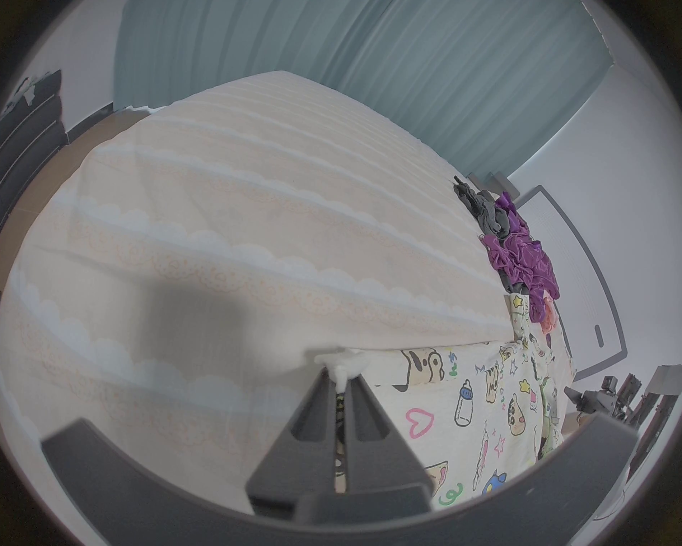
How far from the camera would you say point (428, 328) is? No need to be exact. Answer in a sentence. Point (428, 328) has a depth from the camera of 14cm.
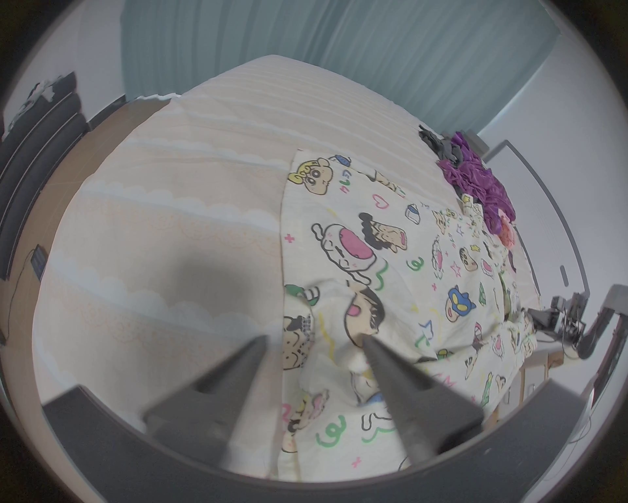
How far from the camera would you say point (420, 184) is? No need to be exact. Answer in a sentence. Point (420, 184) has a depth from the camera of 27cm.
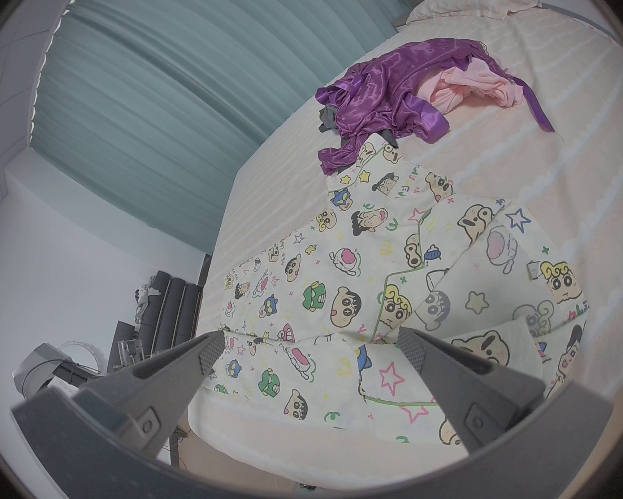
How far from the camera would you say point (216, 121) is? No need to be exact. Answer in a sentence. Point (216, 121) has a depth from the camera of 116cm.
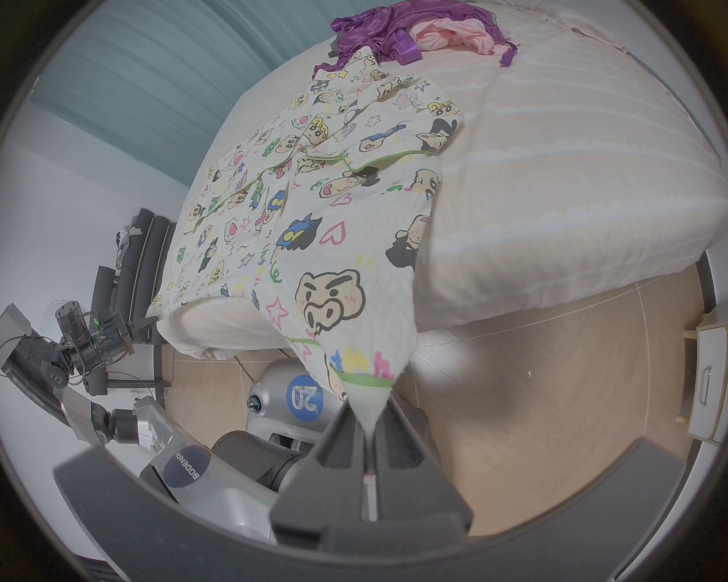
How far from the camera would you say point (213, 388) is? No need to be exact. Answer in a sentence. Point (213, 388) has a depth from the camera of 88cm.
